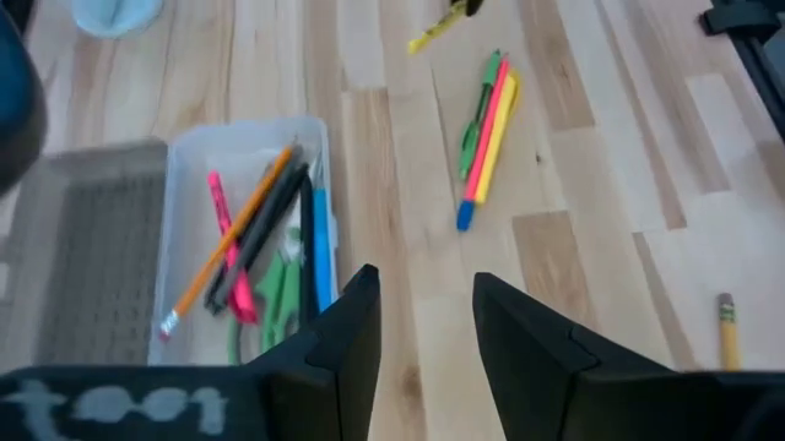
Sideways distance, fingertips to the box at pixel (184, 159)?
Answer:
left by 19.2 centimeters
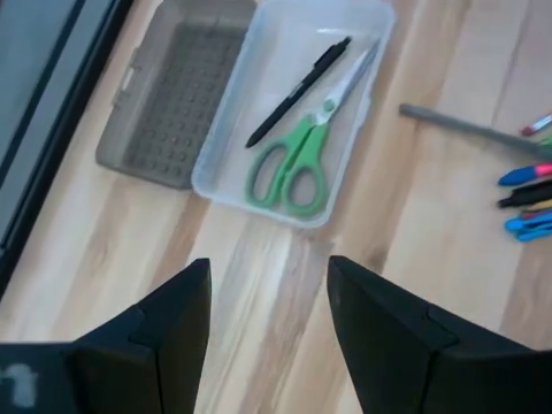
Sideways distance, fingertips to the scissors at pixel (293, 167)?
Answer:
right by 3.9 centimeters
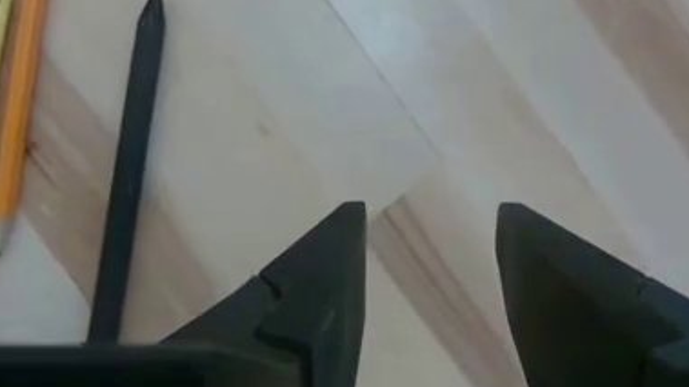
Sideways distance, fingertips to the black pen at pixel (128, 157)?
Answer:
left by 9.9 centimeters
